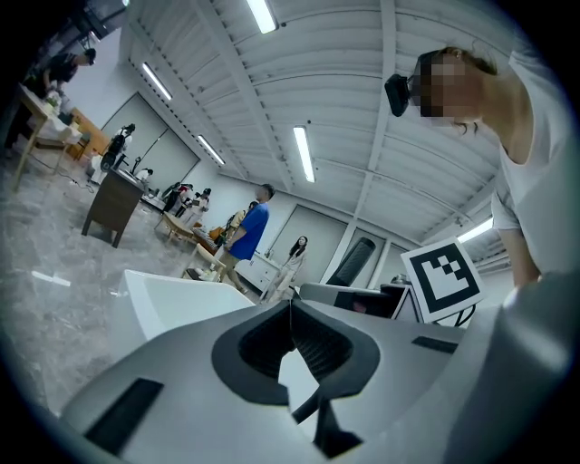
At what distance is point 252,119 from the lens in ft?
7.263

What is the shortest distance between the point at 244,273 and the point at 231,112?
3.586m

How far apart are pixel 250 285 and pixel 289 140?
3.271 metres

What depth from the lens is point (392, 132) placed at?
1256 mm

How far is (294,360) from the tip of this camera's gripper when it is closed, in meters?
0.792

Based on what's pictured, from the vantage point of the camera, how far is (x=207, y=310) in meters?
0.680

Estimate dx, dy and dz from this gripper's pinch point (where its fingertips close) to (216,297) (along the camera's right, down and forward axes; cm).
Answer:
(-50.1, 38.3, 70.8)

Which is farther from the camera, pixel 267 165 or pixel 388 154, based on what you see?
pixel 267 165

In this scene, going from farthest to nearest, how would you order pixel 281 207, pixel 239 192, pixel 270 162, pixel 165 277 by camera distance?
pixel 239 192 → pixel 281 207 → pixel 270 162 → pixel 165 277

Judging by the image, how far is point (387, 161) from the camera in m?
1.673

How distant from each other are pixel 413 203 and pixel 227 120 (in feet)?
14.223

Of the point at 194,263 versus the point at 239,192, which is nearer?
the point at 194,263

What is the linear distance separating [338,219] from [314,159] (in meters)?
1.788

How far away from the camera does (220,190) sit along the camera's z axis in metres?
4.848

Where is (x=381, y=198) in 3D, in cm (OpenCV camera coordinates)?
(186.7, -72.4, 241.1)

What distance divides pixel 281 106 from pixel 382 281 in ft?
12.964

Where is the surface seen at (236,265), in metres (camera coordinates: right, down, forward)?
(-1.233, 0.772, 3.105)

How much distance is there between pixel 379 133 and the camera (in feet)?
4.120

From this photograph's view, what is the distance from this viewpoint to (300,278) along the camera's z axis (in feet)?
10.601

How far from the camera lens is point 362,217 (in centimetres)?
310.8

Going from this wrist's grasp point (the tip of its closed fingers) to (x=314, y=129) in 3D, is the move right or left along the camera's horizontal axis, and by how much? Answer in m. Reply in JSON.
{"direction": "right", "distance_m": 0.402}

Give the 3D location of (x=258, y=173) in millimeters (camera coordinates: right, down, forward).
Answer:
(-993, -2004, 4268)

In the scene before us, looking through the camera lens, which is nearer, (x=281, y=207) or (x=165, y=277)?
(x=165, y=277)

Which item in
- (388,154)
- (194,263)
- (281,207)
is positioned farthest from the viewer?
(281,207)

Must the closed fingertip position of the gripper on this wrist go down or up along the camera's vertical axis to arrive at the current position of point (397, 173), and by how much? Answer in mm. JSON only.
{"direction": "up", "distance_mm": 1012}

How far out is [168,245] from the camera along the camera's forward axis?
7.146ft

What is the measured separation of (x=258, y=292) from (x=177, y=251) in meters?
1.956
